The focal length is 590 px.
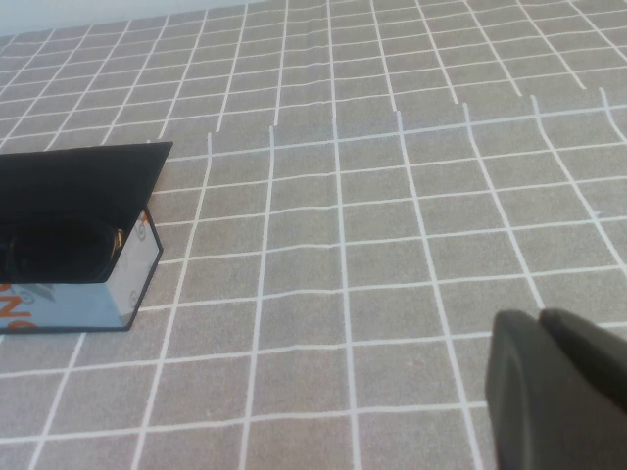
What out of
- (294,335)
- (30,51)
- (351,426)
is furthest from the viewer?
(30,51)

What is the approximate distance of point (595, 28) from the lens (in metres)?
0.548

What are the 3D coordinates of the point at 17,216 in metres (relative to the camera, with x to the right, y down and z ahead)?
(-0.170, -0.015, 0.351)

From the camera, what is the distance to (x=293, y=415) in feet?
0.882

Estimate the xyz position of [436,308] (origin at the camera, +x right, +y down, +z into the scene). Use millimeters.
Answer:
(68, 35, 307)

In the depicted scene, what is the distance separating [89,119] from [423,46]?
1.036ft

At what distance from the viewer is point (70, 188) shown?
365mm

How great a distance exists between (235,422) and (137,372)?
0.063 metres

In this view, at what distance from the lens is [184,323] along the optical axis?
1.053ft

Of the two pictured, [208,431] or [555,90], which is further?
[555,90]

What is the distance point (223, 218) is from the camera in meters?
0.391

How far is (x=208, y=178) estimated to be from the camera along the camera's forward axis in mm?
430

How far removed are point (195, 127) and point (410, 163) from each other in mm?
189

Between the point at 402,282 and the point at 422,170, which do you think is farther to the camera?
the point at 422,170

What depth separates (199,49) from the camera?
0.628 meters

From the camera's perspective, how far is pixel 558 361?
93 millimetres

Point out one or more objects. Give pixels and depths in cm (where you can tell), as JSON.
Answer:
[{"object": "case", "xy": [77, 177], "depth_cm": 37.3}, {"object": "glasses", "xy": [60, 250]}]

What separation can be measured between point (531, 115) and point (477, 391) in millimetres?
256
